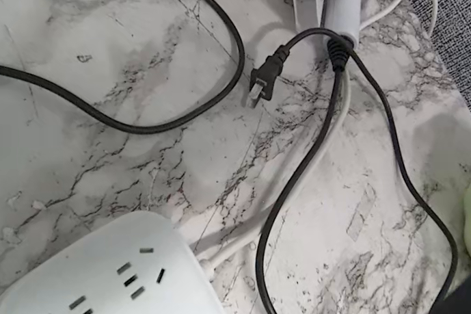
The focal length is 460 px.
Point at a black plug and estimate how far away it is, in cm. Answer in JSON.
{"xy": [266, 75], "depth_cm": 33.9}
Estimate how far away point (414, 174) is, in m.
0.440
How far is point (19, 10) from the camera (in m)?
0.259
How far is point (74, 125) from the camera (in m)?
0.254
